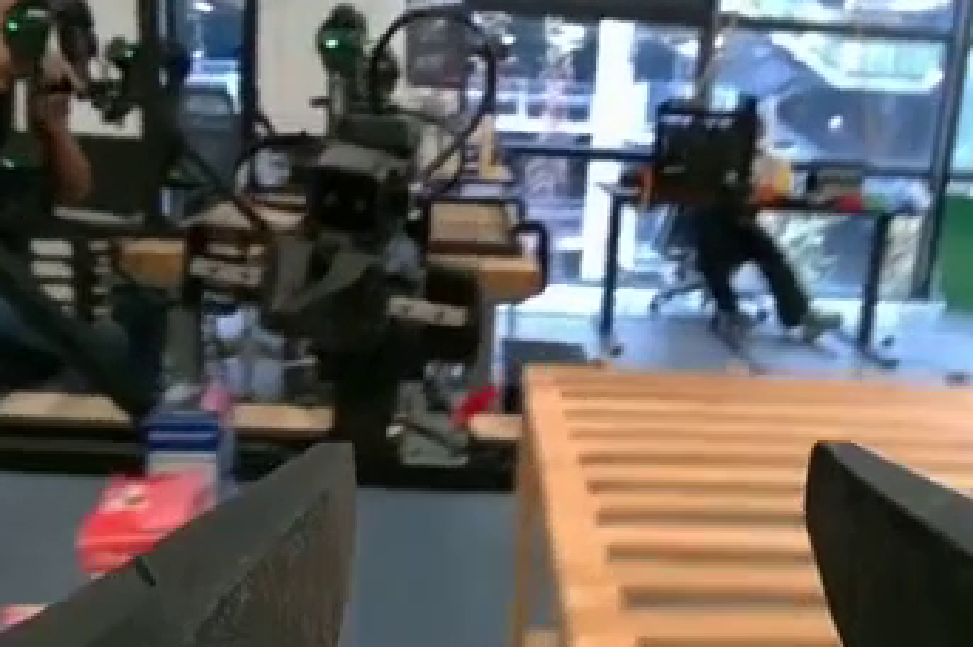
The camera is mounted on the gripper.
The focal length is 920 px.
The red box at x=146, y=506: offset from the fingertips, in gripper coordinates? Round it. 18 cm left / 16 cm down / 25 cm forward.
